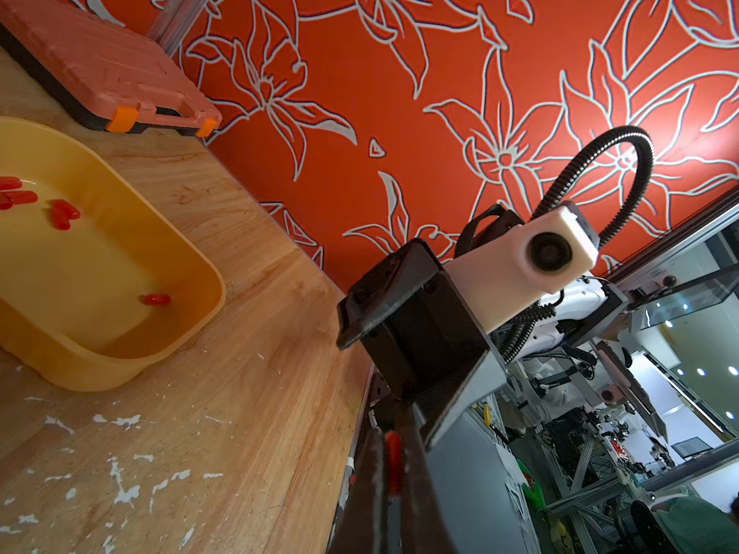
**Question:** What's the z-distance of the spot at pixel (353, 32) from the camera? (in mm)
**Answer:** 619 millimetres

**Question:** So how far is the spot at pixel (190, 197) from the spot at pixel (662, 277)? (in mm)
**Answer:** 957 millimetres

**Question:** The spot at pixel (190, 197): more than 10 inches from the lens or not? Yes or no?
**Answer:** yes

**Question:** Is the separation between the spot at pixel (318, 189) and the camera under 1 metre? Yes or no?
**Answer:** yes

